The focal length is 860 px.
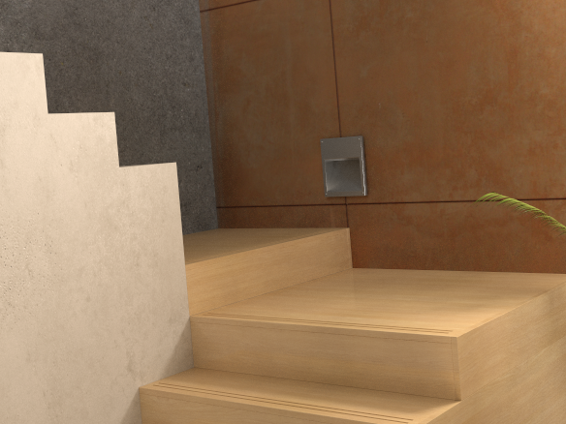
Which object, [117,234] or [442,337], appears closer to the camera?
[442,337]

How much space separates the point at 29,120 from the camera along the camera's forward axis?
2.57 m

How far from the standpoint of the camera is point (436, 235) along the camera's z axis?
3528 millimetres

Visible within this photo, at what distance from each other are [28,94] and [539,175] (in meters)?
1.85

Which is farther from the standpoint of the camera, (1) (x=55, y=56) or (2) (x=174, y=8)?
(2) (x=174, y=8)

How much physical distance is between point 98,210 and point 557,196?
1667mm

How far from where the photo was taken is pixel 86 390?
272cm

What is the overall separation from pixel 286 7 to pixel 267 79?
351mm

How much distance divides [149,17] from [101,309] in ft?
5.62

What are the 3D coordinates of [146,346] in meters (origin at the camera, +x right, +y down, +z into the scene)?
(-0.45, 0.44, 2.91)

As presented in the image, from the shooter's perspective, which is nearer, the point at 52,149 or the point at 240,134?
the point at 52,149

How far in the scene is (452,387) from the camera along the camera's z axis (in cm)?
241

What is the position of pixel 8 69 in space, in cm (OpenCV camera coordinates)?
(-79, -41, 251)

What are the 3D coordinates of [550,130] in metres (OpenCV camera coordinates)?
(1.00, -0.31, 3.16)

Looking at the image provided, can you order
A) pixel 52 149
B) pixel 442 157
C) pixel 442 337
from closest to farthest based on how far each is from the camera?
pixel 442 337 → pixel 52 149 → pixel 442 157

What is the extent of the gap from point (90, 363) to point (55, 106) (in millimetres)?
1290

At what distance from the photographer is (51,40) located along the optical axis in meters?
3.58

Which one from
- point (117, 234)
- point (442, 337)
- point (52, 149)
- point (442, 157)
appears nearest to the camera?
point (442, 337)

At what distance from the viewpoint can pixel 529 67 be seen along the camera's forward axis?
3.18 metres

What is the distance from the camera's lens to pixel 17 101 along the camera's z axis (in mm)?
2537

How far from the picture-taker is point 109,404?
2786 mm

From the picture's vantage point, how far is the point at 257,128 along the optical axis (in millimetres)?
4081

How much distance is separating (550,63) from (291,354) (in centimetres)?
144
